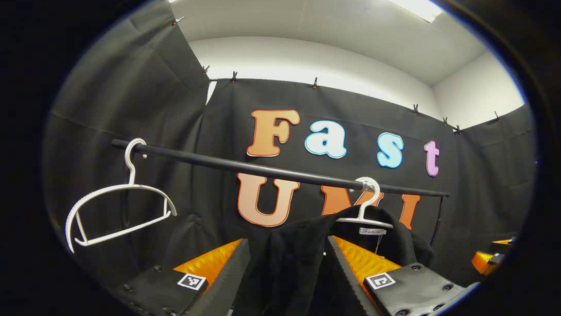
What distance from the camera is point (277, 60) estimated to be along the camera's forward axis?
1240mm

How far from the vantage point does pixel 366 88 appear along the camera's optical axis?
1070 millimetres

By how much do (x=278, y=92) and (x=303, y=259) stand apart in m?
1.067

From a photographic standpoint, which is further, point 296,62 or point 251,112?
point 296,62

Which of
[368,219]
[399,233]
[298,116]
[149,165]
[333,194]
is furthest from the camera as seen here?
[298,116]

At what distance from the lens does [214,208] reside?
2.751ft

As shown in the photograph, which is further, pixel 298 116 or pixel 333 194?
pixel 298 116

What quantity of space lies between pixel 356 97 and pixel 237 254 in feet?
3.787

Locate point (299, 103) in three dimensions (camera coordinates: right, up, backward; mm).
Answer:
(119, 400, -997)

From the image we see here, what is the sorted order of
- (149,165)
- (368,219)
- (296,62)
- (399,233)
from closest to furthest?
(399,233) → (368,219) → (149,165) → (296,62)

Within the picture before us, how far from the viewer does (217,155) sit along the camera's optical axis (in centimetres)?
89.3

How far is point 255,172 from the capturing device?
0.254 m

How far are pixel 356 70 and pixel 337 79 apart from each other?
285 mm

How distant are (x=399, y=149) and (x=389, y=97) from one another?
57.2cm

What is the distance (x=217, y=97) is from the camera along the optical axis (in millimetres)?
1008

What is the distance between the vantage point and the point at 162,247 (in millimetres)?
529

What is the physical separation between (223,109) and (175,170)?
53.5cm

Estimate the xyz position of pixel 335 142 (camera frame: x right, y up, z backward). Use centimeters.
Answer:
(30.0, 9.9, -86.1)

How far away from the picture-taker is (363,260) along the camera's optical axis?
0.272 ft

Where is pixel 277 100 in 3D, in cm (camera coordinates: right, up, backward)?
(-2.3, 42.2, -101.8)

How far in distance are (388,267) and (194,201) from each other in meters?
0.921

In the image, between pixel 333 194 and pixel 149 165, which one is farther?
pixel 333 194

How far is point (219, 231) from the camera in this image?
82.0 centimetres
